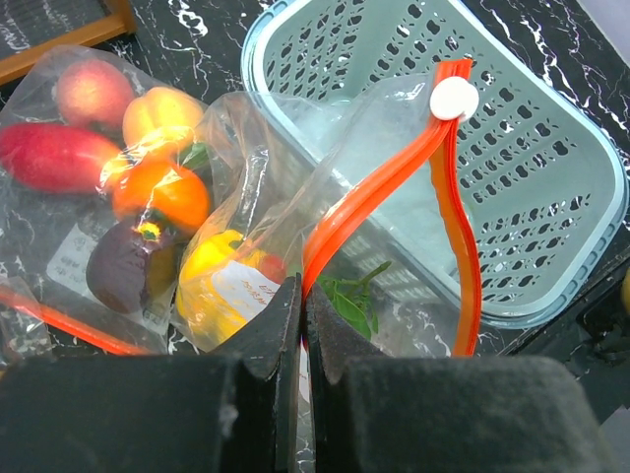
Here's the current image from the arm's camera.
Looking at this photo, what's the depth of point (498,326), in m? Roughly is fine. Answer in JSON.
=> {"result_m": 0.26}
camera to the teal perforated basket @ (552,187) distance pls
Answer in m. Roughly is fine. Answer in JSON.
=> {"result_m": 0.35}
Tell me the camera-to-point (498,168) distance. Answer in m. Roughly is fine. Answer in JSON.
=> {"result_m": 0.39}
